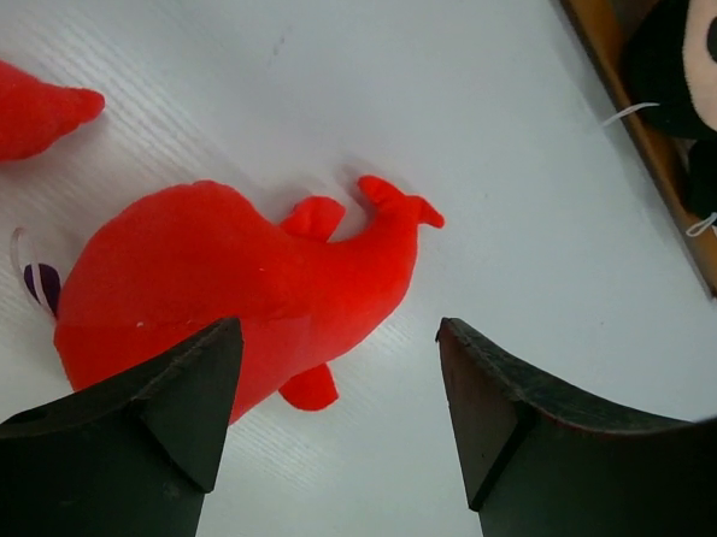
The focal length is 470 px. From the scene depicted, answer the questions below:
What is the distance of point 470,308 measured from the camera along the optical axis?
0.367m

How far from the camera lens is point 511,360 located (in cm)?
10.4

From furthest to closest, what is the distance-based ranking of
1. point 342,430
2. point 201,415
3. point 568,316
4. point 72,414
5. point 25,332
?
point 568,316 → point 342,430 → point 25,332 → point 201,415 → point 72,414

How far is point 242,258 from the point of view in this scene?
202 millimetres

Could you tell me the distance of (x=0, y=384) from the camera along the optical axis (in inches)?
9.33

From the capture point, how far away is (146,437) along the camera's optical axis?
0.083m

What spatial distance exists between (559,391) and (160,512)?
79mm

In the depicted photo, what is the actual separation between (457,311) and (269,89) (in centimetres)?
20.7

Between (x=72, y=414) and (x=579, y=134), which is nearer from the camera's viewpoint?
(x=72, y=414)

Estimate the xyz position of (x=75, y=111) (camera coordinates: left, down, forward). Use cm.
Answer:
(12.0, -6.7, 19.9)

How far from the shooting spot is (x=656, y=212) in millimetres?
450

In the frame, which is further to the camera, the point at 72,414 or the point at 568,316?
the point at 568,316

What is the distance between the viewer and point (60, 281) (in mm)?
241

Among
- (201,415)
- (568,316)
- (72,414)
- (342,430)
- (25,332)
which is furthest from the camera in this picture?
(568,316)

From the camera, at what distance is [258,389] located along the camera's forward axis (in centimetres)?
22.1

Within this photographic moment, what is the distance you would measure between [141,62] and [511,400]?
0.805 feet

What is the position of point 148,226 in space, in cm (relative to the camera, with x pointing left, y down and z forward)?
(8.7, -1.7, 19.6)

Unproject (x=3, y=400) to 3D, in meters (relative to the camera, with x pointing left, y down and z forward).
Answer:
(0.183, 0.068, 0.239)

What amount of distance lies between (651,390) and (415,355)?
319mm

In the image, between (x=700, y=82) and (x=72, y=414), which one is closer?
(x=72, y=414)

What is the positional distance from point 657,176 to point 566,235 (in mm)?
118

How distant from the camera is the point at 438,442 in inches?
14.81

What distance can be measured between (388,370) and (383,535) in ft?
0.458
